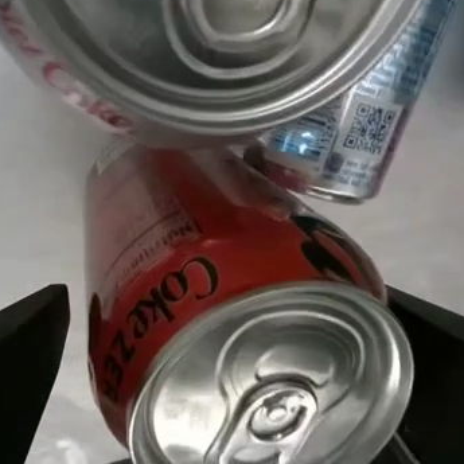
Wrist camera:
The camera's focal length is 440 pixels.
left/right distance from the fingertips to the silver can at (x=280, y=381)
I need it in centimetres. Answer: right 0.8 cm
